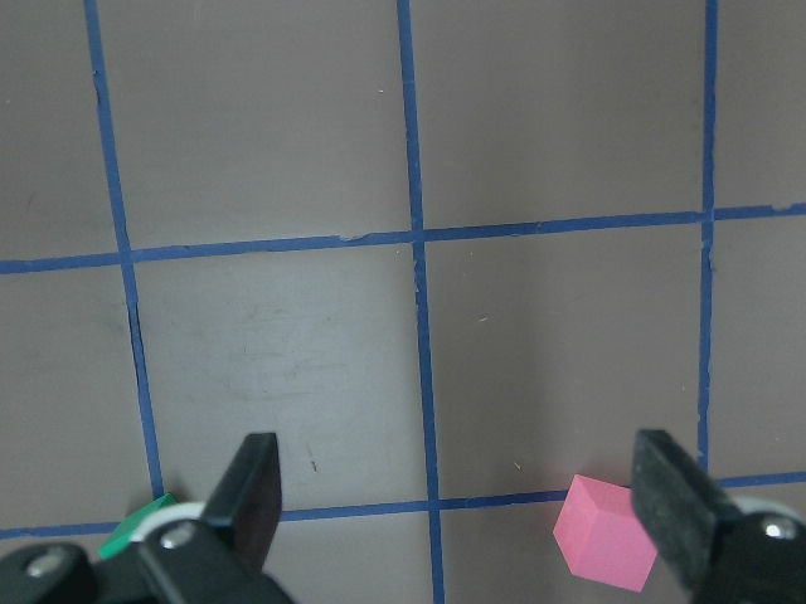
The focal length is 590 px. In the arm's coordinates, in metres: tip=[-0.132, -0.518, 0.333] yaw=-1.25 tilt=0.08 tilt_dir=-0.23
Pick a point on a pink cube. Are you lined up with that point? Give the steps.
Pink cube: at (606, 546)
Where the gripper would land: (421, 291)
Gap right in the picture ≈ 0.140 m
Gap up in the picture ≈ -0.197 m
Picture right, in the arm's axes = (cos(yaw), sin(yaw)) = (cos(-1.25), sin(-1.25)) = (0.315, -0.949)
Picture up, in the arm's axes = (-sin(yaw), cos(yaw)) = (0.949, 0.315)
Move = gap right × picture right + gap up × picture up = 0.140 × (0.315, -0.949) + (-0.197) × (0.949, 0.315) = (-0.143, -0.195) m
Target = tip + move = (-0.132, -0.518) + (-0.143, -0.195) = (-0.275, -0.713) m
Length of the move = √((-0.143)² + (-0.195)²) = 0.242 m
Lined up (within 0.02 m)? 0.242 ≥ 0.02, so no
